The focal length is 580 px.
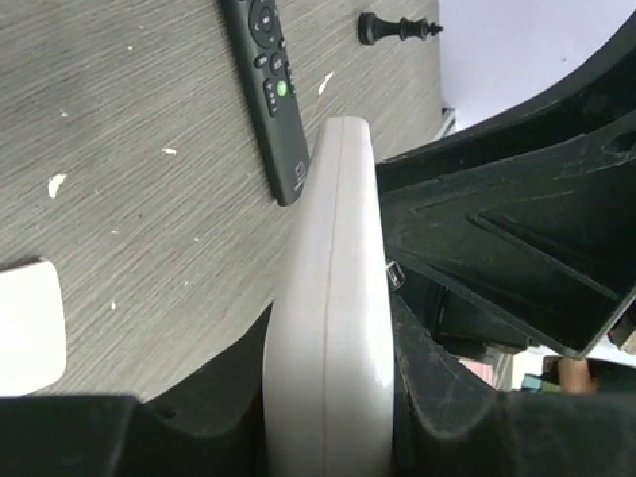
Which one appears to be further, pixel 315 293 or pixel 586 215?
pixel 586 215

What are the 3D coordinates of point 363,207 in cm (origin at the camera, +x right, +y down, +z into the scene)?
(0.9, -0.6, 11.2)

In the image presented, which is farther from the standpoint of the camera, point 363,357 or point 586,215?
point 586,215

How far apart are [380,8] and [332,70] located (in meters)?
0.102

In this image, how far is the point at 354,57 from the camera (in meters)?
0.454

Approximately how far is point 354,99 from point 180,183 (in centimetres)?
21.5

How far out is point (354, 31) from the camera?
0.448m

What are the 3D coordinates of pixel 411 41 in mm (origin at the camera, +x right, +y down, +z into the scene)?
(92, -193, 563)

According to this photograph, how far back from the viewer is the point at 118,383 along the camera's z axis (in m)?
0.275

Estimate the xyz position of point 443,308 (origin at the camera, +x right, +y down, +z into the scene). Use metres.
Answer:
(0.101, 0.056, 0.464)

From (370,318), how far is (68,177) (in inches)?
7.39

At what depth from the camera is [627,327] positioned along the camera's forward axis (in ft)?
0.569

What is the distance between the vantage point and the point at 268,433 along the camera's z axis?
0.069 metres

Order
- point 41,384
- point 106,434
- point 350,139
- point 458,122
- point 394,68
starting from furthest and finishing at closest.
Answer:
point 458,122 > point 394,68 > point 41,384 > point 350,139 > point 106,434

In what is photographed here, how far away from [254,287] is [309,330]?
0.292 m

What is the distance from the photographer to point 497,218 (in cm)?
17.0

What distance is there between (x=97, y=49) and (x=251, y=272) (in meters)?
0.167

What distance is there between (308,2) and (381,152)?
18.5 cm

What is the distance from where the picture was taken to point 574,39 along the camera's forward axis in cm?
61.5

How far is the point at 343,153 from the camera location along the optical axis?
13.8 cm

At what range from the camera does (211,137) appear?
12.18 inches

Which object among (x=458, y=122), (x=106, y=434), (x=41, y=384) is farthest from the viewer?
(x=458, y=122)

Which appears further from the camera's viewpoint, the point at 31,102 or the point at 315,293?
the point at 31,102
